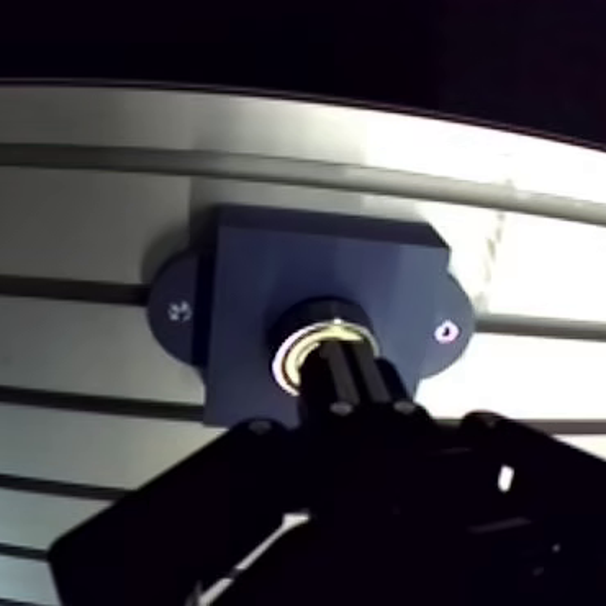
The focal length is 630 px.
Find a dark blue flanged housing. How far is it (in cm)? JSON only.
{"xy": [244, 293], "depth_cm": 20.0}
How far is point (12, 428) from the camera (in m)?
0.254
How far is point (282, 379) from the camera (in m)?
0.200
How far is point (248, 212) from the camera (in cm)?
20.4
